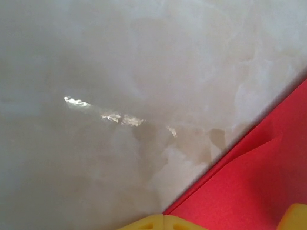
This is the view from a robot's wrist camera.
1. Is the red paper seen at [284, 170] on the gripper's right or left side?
right
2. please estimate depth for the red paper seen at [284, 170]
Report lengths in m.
0.133
